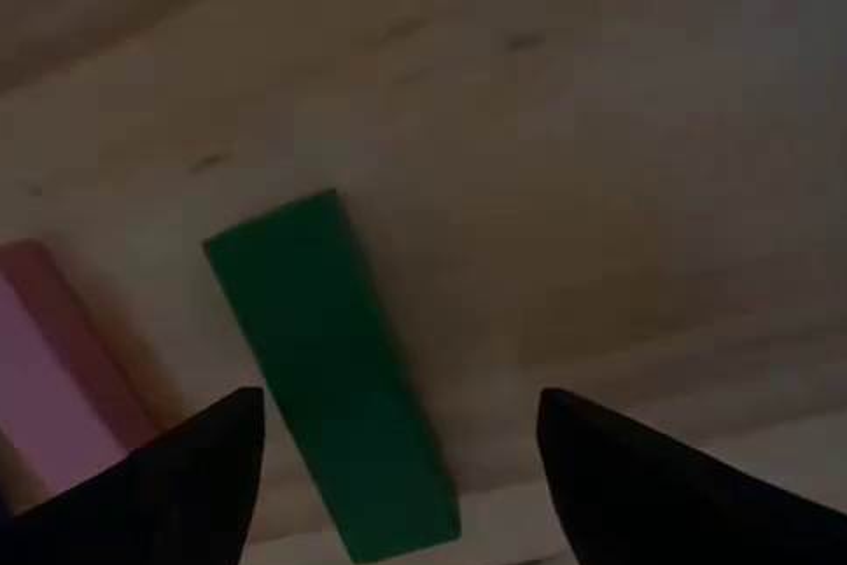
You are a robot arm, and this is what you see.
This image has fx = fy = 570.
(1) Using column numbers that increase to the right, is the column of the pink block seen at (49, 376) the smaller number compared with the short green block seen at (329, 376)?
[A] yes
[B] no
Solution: [A]
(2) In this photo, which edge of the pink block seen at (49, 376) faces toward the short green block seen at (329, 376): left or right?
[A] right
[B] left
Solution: [A]
